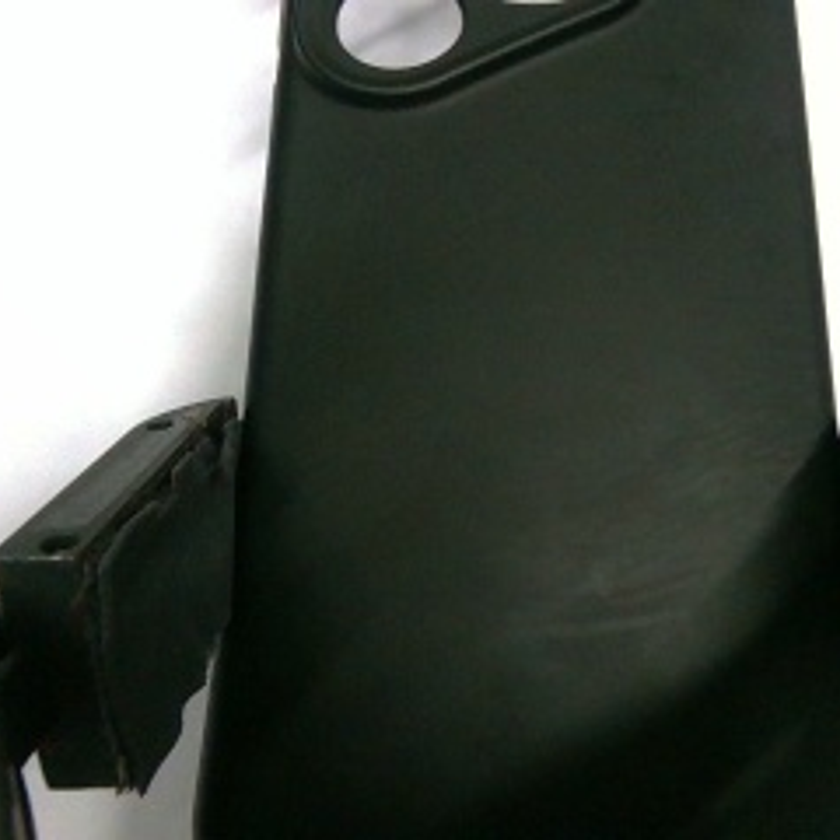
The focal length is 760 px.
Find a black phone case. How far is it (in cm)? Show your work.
Position in the image: (544, 652)
Edges: (246, 420), (834, 420)
Span in pixels = 834 − 246 = 588 px
Real span ≈ 7.6 cm
Distance = focal length × real span / span in pixels = 760 × 7.6 / 588 = 9.8 cm
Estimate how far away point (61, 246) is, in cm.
13.5
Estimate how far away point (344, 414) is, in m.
0.100
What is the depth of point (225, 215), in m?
0.139
